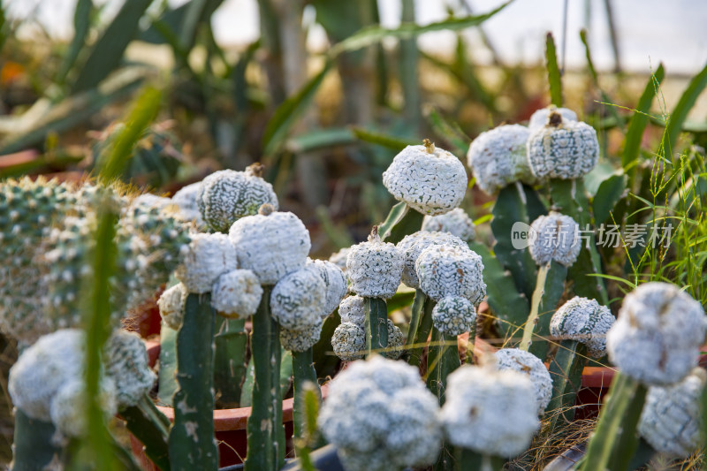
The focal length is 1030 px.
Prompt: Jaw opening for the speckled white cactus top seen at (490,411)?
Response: about 5.4 centimeters

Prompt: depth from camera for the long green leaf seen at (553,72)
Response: about 94.9 centimeters

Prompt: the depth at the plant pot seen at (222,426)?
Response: about 76.9 centimeters

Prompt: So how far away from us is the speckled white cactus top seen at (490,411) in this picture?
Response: about 55.8 centimeters

